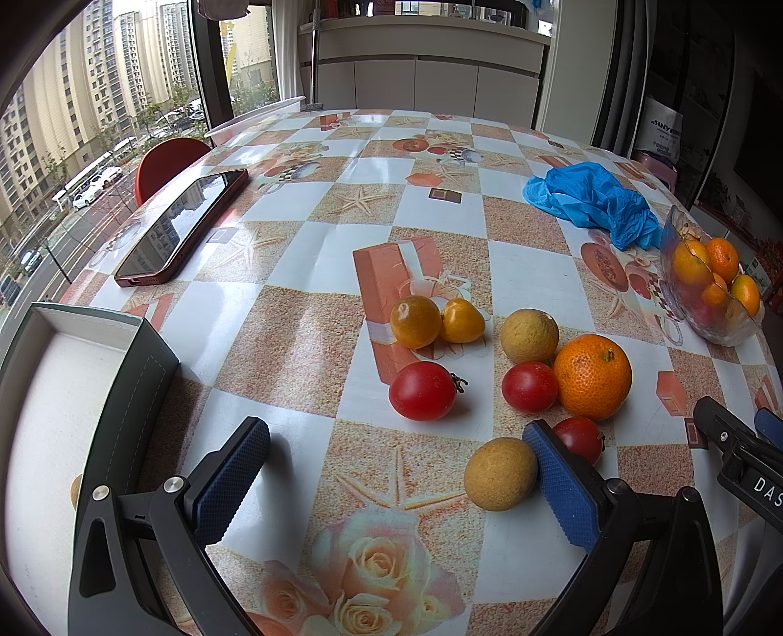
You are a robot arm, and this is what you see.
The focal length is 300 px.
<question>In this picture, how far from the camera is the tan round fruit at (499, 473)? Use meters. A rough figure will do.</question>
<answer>~0.09 meters</answer>
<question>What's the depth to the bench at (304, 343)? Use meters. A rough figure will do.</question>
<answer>~0.14 meters</answer>
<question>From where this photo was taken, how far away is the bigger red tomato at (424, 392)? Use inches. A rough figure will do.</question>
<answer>~4 inches</answer>
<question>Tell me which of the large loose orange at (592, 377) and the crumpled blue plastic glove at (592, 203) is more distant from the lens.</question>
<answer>the crumpled blue plastic glove</answer>
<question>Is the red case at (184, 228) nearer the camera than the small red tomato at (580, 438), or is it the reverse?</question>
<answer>the small red tomato</answer>
